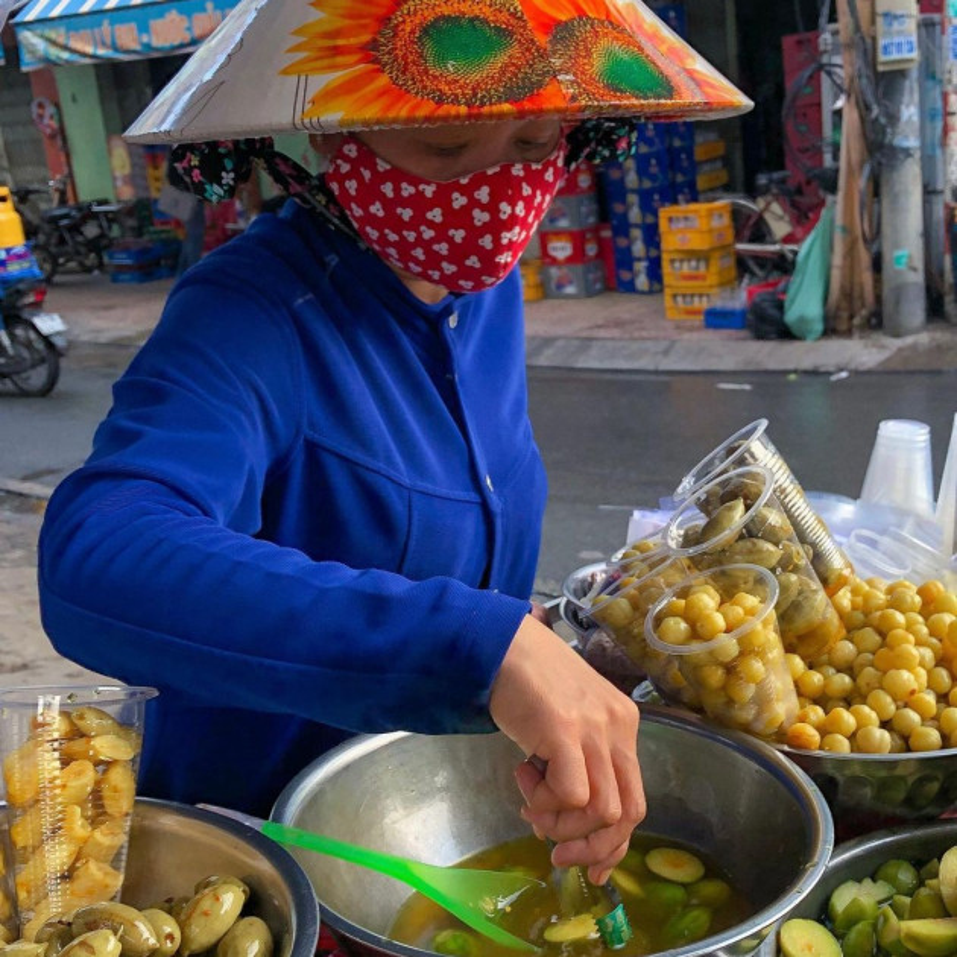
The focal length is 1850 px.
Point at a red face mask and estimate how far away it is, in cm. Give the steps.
Pixel: (444, 213)
Edge pixels: (341, 204), (538, 222)
Size in pixels = sqrt((538 - 341)^2 + (222 - 204)^2) = 198 px
True size ≈ 15.5 cm
Depth = focal length * true size / size in pixels = 1850 * 15.5 / 198 = 144.8 cm
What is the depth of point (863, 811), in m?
1.40
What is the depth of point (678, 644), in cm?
138.8
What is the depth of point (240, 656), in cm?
113.0
